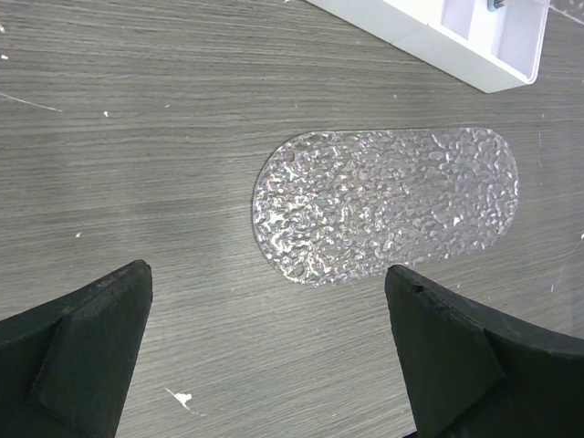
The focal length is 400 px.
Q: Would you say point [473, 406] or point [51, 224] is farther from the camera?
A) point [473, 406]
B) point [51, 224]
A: B
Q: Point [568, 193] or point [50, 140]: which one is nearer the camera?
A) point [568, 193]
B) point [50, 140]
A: B
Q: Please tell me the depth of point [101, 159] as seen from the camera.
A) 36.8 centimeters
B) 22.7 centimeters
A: B
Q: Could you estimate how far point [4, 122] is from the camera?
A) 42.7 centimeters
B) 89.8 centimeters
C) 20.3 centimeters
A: C
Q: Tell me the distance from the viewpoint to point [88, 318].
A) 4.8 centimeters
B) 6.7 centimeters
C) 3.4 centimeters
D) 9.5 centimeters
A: D
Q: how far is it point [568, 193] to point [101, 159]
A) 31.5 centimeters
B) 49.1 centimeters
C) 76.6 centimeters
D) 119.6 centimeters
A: B
